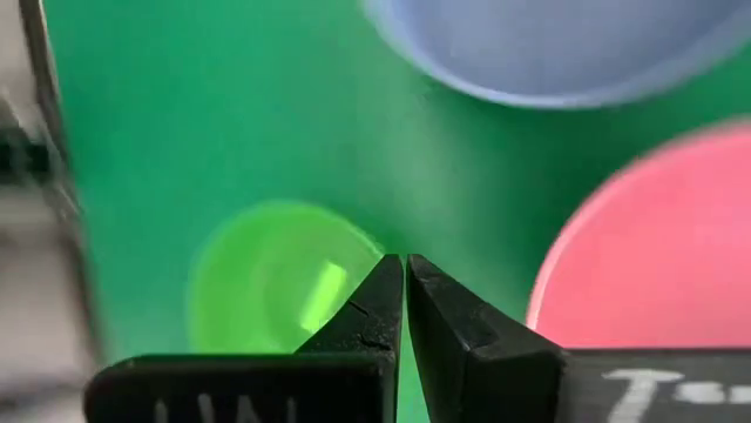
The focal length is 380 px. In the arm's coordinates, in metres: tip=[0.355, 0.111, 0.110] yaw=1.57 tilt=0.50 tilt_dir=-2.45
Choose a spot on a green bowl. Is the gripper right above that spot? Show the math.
Green bowl: at (288, 259)
Where the gripper would land: (457, 248)
Offset right in the image ≈ -0.104 m
Offset up in the image ≈ -0.009 m
Image right, in the arm's axes = (cos(yaw), sin(yaw)) = (cos(1.57), sin(1.57)) = (0.001, 1.000)
Image up, in the arm's axes = (-sin(yaw), cos(yaw)) = (-1.000, 0.001)
Move = offset right × image right + offset up × image up = -0.104 × (0.001, 1.000) + (-0.009) × (-1.000, 0.001) = (0.009, -0.104) m
New position = tip + move = (0.355, 0.111) + (0.009, -0.104) = (0.364, 0.007) m
Length of the move = √(0.009² + (-0.104)²) = 0.104 m
Lined up (within 0.02 m)? 0.104 ≥ 0.02, so no
